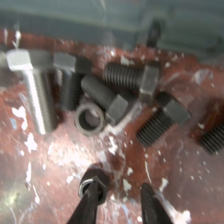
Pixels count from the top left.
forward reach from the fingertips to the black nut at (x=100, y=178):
0.6 centimetres
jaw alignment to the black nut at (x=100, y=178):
Left by 1.2 centimetres, up by 0.3 centimetres
